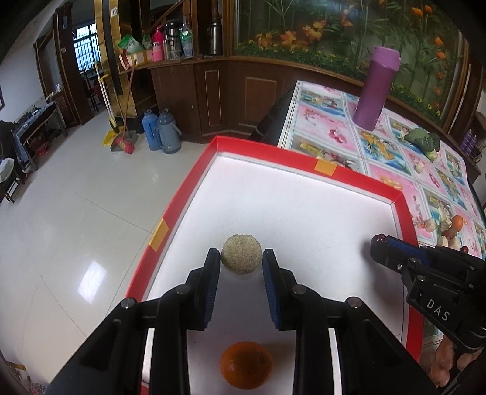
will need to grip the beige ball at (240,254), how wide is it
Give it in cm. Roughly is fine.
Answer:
3
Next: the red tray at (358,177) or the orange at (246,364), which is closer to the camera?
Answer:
orange
